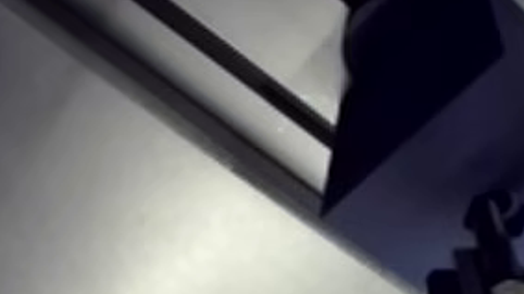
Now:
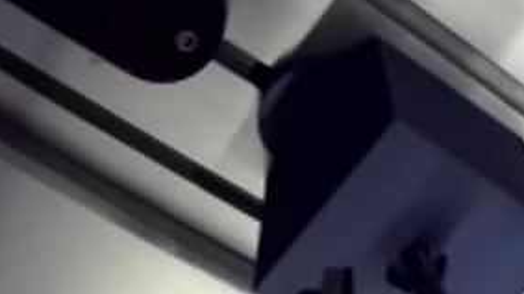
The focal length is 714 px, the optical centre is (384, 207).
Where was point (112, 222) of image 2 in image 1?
[174, 132]
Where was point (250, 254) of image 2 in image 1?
[316, 181]
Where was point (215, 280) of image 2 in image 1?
[275, 205]
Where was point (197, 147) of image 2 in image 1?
[277, 63]
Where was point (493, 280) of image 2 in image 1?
out of view
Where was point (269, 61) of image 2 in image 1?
out of view
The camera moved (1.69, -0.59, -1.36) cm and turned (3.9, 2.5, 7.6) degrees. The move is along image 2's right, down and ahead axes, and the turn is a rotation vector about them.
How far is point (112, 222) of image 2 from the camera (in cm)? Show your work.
In image 1: (174, 132)
Lens distortion: too large to triangulate
Estimated depth ≈ 27.2 cm
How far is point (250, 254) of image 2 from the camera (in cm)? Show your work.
In image 1: (316, 181)
Lens distortion: small
Without the rotation = (316, 181) rotated by (-3.9, -2.5, -7.6) degrees = (285, 241)
Parallax in x = 285 − 250 = 35 px
Pixels from centre = 285 − 384 = -99 px
Depth = (focal length × move right − pixels from centre × move ahead) / parallax = (714 × 1.69 − (-99) × (-1.36)) / 35 = (1206.66 − 134.64) / 35 = 1072.02 / 35 = 30.6 cm
